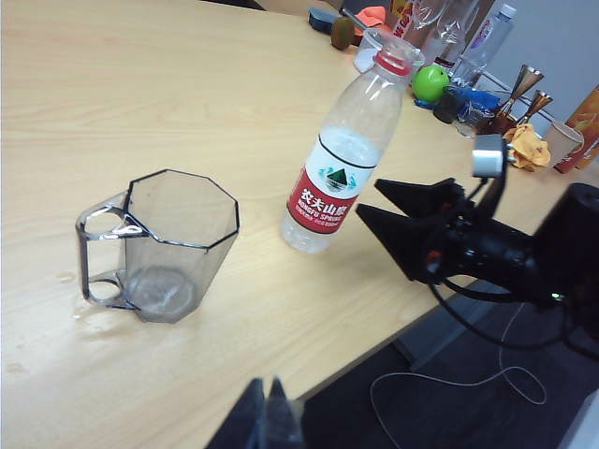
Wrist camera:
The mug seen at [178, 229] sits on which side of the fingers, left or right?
left
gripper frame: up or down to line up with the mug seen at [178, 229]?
down
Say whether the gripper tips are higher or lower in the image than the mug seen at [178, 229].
lower
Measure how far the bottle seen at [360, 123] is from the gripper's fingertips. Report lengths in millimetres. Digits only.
315
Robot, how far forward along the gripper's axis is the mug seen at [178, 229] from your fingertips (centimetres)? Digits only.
23.2
